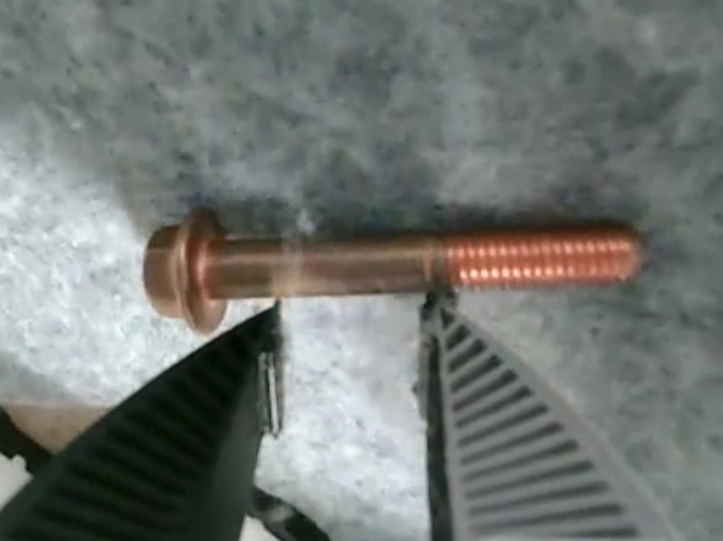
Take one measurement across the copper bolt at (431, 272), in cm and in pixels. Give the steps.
True size ≈ 7.4 cm
Edges: (144, 272), (634, 272)
Size in the image = 634 - 144 = 490 px
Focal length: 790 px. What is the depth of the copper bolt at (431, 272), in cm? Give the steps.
Distance from the camera = focal length · true size / size in the image = 790 · 7.4 / 490 = 11.9 cm
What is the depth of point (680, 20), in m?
0.096
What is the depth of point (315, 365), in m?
0.152
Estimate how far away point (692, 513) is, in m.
0.149
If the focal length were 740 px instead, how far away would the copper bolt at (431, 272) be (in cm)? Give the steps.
Distance from the camera = focal length · true size / size in the image = 740 · 7.4 / 490 = 11.2 cm
